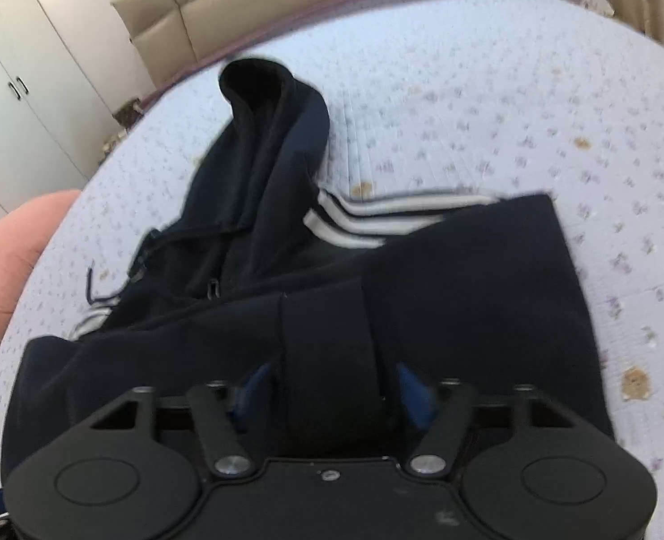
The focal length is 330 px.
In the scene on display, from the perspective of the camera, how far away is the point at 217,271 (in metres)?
0.280

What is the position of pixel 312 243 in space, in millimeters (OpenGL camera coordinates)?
(-15, 20, -256)

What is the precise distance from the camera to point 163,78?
49.42 inches

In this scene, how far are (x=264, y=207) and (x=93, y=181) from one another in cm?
85.1

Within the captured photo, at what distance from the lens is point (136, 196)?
0.516 meters

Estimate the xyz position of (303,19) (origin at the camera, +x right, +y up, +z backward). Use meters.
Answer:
(-0.115, 1.024, -1.066)

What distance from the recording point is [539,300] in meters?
0.153

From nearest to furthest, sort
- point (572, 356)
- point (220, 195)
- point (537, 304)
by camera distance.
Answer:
point (572, 356) < point (537, 304) < point (220, 195)

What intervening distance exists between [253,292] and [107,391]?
144 millimetres

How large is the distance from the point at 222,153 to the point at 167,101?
1026 mm

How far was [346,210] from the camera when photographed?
10.97 inches

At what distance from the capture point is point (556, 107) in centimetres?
29.4

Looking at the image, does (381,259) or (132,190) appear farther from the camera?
(132,190)

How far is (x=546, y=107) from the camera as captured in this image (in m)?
0.300

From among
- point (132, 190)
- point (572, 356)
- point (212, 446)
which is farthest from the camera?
point (132, 190)

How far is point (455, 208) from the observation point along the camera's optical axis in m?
0.235

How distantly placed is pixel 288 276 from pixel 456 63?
46.3 centimetres

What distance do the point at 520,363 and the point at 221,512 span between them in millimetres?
150

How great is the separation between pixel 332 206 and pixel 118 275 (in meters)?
0.304

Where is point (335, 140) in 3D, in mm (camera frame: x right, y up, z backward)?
(4, 154, -374)

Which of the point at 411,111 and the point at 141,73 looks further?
the point at 141,73

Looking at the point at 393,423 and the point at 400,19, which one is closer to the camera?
the point at 393,423

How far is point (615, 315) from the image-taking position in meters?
0.150
